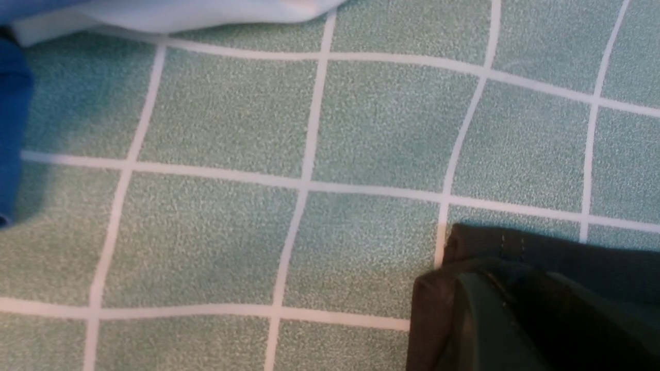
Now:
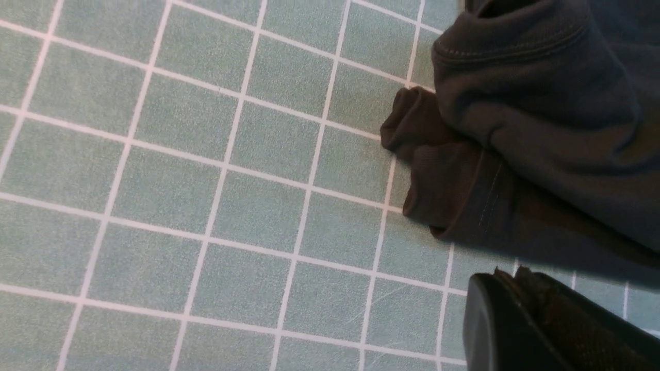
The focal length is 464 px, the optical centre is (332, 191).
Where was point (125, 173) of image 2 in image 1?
out of view
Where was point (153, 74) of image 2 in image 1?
out of view
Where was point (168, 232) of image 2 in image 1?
out of view
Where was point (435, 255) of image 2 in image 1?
out of view
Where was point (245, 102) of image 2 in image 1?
out of view
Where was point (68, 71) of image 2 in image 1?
out of view
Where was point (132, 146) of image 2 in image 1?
out of view
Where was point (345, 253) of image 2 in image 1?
out of view
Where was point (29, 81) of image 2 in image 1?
out of view
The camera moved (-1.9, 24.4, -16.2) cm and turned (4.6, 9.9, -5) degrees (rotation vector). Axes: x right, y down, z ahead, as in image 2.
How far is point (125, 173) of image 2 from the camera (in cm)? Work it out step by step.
In image 1: out of view, so can't triangulate
Depth by eye ≈ 23.2 cm
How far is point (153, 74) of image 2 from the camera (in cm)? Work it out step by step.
In image 1: out of view, so can't triangulate
Depth by eye ≈ 24.2 cm
